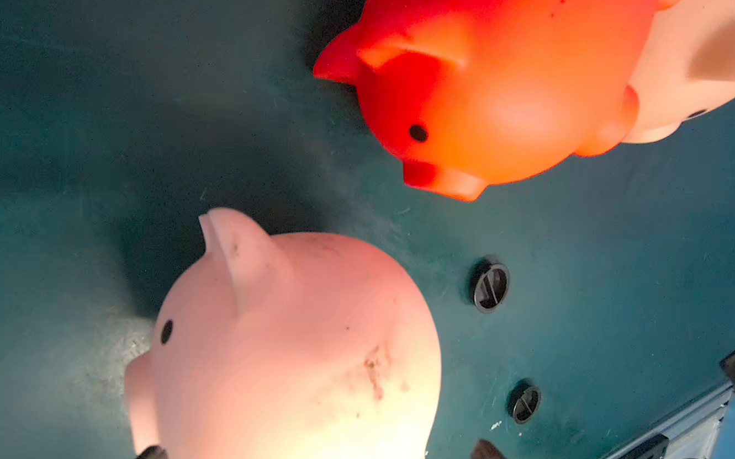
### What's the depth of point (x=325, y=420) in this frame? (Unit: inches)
Looks like 4.2 inches.

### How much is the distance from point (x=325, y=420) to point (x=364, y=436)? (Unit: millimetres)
approx 14 millimetres

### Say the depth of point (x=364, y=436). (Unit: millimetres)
Estimated at 113 millimetres.

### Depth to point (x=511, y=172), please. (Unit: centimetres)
It's about 14.7 centimetres away.

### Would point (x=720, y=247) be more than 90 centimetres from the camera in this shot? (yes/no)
no

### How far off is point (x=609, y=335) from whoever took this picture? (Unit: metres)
0.413 metres.

